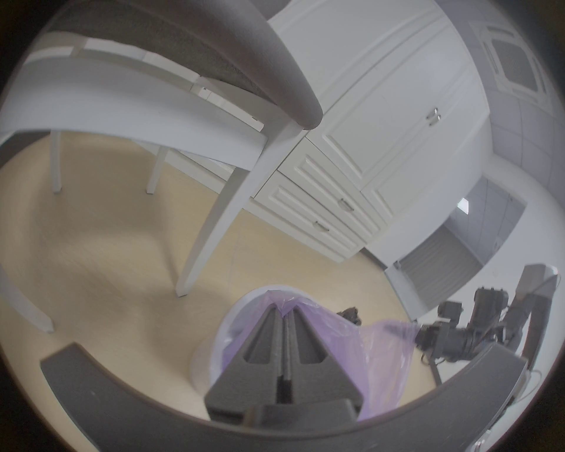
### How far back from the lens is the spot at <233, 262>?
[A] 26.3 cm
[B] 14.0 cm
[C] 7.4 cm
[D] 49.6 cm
D

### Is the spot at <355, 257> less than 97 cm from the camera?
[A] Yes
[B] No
B

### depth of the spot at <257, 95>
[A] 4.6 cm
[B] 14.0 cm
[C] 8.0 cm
B

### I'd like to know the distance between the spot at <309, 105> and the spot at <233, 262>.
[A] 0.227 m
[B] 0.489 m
B

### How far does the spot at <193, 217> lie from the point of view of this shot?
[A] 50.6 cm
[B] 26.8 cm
A

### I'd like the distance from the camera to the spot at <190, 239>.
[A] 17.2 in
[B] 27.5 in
A

